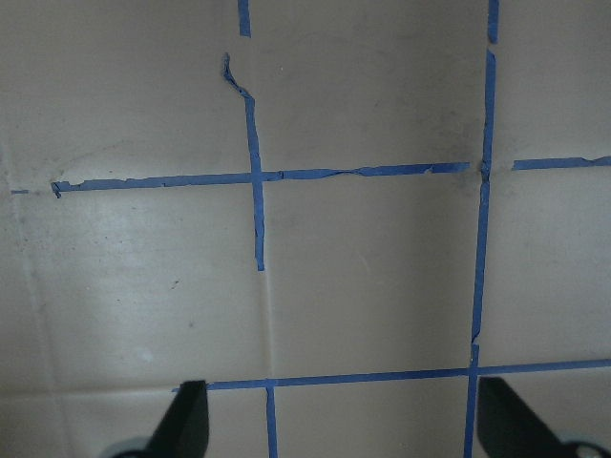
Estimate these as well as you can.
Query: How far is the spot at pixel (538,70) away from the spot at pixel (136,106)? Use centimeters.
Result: About 39.8 cm
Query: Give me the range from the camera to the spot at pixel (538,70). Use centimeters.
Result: About 43.6 cm
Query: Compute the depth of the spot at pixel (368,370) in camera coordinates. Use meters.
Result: About 0.508 m
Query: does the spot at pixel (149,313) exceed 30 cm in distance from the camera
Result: Yep
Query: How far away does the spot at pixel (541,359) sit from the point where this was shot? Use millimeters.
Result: About 514 mm
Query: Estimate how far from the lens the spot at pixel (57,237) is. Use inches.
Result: About 18.1 in
